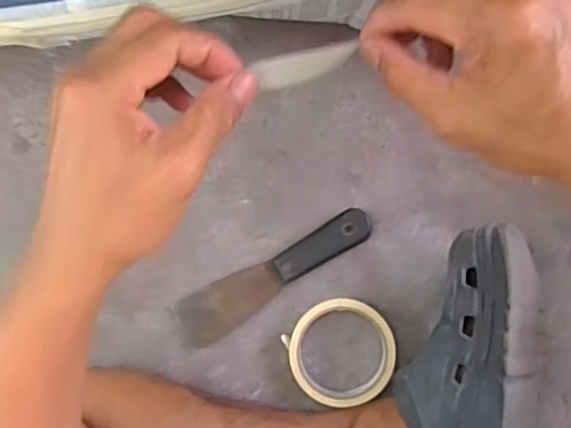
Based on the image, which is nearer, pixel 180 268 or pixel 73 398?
pixel 73 398

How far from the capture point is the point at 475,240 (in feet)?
1.62

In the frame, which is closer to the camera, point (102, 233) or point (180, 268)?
point (102, 233)

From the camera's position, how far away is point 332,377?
57.4 centimetres

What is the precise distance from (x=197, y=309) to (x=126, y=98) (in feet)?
1.15

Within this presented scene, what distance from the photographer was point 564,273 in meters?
0.57

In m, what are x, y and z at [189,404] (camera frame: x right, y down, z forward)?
(-0.075, 0.149, 0.488)

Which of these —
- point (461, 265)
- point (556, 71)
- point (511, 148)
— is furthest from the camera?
point (461, 265)

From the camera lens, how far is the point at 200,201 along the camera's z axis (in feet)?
1.97

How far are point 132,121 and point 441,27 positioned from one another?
0.14 m

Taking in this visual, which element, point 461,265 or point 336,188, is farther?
point 336,188

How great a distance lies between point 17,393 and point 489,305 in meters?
0.34

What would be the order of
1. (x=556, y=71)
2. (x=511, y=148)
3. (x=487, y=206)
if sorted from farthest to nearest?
1. (x=487, y=206)
2. (x=511, y=148)
3. (x=556, y=71)

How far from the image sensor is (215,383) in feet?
1.93

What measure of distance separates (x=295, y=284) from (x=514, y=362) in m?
0.20

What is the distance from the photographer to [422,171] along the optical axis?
0.58 metres

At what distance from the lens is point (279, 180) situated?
599 millimetres

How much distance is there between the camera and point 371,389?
55.4 cm

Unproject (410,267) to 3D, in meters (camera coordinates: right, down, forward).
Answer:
(0.116, 0.050, 0.581)

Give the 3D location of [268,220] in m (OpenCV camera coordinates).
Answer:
(-0.017, 0.006, 0.595)

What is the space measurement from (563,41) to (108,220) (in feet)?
0.68

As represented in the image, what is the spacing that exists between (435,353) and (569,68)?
296 mm

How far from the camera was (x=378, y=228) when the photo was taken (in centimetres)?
58.9
